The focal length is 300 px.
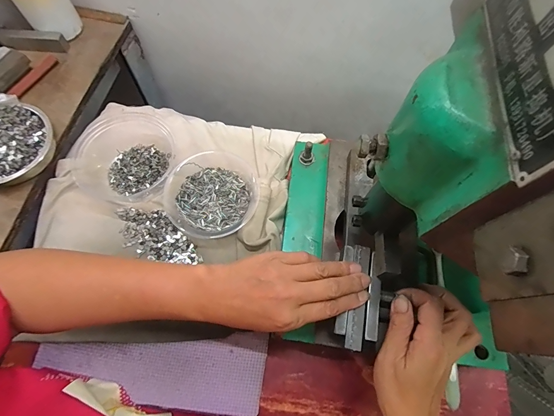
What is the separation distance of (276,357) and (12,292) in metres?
0.277

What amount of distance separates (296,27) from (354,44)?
0.320 ft

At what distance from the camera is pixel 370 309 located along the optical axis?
28.8 centimetres

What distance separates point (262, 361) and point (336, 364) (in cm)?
9.2

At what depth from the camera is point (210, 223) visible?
1.302 feet

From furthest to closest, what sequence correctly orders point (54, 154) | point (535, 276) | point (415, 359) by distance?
point (54, 154)
point (415, 359)
point (535, 276)

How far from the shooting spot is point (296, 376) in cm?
36.5

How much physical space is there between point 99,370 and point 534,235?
431mm

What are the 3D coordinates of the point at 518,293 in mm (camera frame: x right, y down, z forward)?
(101, 36, 125)

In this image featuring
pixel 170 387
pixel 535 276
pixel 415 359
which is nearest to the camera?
pixel 535 276

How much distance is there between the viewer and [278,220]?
16.12 inches

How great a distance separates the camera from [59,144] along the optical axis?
17.52 inches

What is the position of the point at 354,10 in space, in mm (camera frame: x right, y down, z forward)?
(112, -286, 436)

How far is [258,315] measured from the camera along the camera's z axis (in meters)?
0.265

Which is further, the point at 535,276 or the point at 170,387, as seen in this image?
the point at 170,387

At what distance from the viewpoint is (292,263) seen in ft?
0.915

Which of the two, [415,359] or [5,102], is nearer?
[415,359]

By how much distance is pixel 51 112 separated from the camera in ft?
1.475

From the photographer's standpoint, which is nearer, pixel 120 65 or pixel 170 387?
pixel 170 387

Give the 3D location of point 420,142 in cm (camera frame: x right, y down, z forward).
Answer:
(7.7, -3.5, 16.2)

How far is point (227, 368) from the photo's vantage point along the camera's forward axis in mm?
359

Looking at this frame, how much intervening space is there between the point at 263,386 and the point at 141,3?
24.32 inches

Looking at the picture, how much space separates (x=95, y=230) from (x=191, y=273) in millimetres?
225
